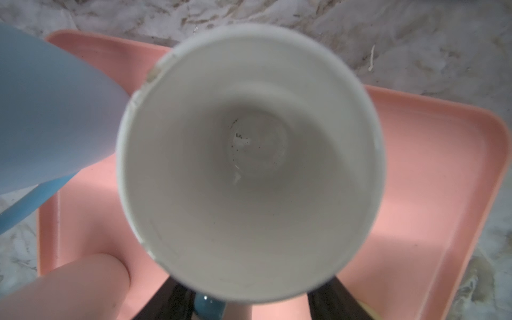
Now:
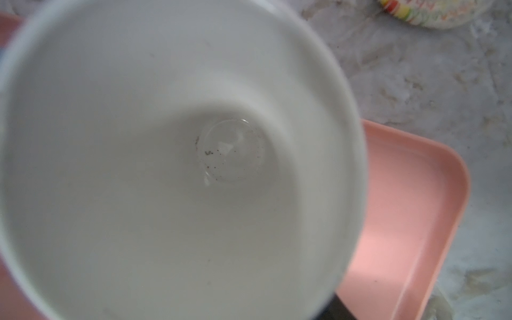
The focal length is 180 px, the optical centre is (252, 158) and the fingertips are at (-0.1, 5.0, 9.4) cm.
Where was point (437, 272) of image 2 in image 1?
[478, 234]
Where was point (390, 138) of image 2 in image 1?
[426, 107]
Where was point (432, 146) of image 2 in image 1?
[472, 111]
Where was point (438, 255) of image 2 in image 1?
[480, 216]
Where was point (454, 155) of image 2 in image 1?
[496, 118]
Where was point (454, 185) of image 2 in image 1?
[494, 148]
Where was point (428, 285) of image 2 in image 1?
[469, 248]
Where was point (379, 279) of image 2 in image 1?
[419, 243]
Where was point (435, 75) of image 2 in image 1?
[471, 41]
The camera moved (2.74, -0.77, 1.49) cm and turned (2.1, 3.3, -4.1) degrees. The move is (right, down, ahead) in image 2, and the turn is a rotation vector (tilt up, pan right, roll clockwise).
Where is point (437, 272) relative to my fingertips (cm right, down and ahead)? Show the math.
Same point in image 1: (478, 234)
Lens distortion: small, but non-square pixels can throw off triangulation
Depth ≈ 13.8 cm
Right of the camera ≈ 14.3 cm
Down from the camera ≈ 8.2 cm
Offset = (right, down, depth) − fingertips = (14.3, 8.2, 13.8) − (-0.1, 5.0, 9.4) = (14.4, 3.2, 4.4) cm
Between the fingers? no
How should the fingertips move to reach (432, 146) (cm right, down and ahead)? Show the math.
Same point in image 1: (472, 111)
Lens distortion: small, but non-square pixels can throw off triangulation
Depth ≈ 13.0 cm
Right of the camera = (x − centre x) × depth / focal length = (432 − 252) × 13.0 / 180 = 13.0 cm
Down from the camera = (y − centre y) × depth / focal length = (146 − 158) × 13.0 / 180 = -0.9 cm
Offset = (right, down, depth) − fingertips = (13.0, -0.9, 13.0) − (-0.1, 5.0, 9.4) = (13.1, -5.9, 3.6) cm
Between the fingers? no
